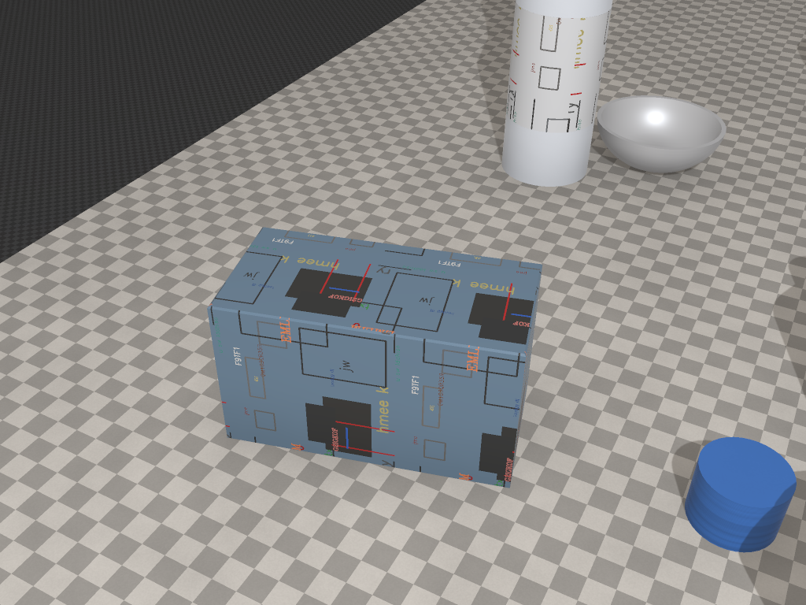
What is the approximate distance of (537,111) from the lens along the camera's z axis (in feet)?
1.85

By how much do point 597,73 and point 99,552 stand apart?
1.332ft

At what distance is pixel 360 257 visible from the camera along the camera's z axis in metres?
0.38

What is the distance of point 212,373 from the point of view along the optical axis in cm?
43.6

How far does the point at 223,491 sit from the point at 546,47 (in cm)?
33.3

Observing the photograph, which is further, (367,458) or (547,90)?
(547,90)

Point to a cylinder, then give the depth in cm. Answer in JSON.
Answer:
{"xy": [739, 494], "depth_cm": 34.1}

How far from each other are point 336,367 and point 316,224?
0.687ft

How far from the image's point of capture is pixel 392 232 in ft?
1.78

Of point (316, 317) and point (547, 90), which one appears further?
point (547, 90)

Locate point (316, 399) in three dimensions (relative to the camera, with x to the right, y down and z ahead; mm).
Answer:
(-37, 42, 372)

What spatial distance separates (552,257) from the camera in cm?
52.3

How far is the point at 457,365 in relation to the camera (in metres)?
0.34

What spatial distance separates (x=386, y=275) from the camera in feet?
1.23

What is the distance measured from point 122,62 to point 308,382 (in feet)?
7.40

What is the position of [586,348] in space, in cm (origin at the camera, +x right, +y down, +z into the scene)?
(9.6, 2.4, 45.4)

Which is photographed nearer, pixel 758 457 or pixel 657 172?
pixel 758 457

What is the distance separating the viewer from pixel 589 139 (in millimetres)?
587
